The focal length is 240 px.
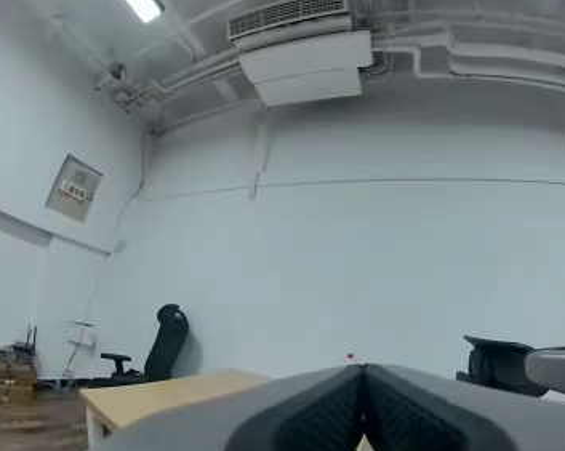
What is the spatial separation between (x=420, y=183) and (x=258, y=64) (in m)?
1.58

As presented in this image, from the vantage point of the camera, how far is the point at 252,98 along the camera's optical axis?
254.1cm

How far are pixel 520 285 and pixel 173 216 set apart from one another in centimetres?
300.9

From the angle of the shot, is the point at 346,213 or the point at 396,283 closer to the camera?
the point at 396,283

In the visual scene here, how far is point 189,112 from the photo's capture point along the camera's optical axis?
3011 millimetres

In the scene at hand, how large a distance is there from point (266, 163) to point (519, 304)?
227.6 cm

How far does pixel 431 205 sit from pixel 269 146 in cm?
158.3

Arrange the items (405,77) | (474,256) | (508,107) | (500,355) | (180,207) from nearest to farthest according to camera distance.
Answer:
(500,355) < (474,256) < (508,107) < (405,77) < (180,207)

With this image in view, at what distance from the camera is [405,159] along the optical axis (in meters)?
1.65

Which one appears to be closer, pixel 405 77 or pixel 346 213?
pixel 346 213

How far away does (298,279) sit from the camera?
165.4cm

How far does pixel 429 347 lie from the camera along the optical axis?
1.09 metres

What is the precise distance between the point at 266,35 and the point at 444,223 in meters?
1.88

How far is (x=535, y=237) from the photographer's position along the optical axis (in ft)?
3.24

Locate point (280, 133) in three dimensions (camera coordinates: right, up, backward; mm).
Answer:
(-43, 892, -2365)

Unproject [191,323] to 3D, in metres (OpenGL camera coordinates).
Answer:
(-0.779, -0.777, -1.954)

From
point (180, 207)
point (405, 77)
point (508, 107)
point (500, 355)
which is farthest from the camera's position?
point (180, 207)

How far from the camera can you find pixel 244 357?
1.63m

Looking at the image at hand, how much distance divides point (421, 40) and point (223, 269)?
2266mm

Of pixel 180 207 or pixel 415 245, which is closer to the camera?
pixel 415 245

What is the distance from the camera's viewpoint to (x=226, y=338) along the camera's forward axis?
1748 mm

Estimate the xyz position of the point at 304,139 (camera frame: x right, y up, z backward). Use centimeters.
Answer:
(17.7, 78.1, -218.8)

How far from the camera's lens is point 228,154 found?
2.54 meters
